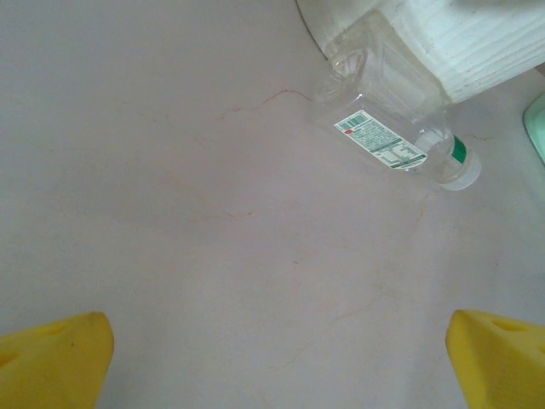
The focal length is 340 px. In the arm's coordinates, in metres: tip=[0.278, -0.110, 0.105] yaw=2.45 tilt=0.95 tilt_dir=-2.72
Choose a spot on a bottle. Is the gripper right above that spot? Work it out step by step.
Bottle: pixel (377, 98)
Going straight down, the gripper lands at: (183, 332)
Gap right in the picture ≈ 0.097 m
Gap up in the picture ≈ 0.141 m
Picture right, in the arm's axes = (cos(yaw), sin(yaw)) = (cos(2.45), sin(2.45)) = (-0.770, 0.638)
Picture up, in the arm's axes = (-sin(yaw), cos(yaw)) = (-0.638, -0.770)
Move = gap right × picture right + gap up × picture up = 0.097 × (-0.770, 0.638) + 0.141 × (-0.638, -0.770) = (-0.165, -0.047) m
Goal = tip + move = (0.278, -0.110) + (-0.165, -0.047) = (0.113, -0.157) m
Distance to move = √((-0.165)² + (-0.047)²) = 0.172 m
Lined up (within 0.02 m)? 0.172 ≥ 0.02, so no
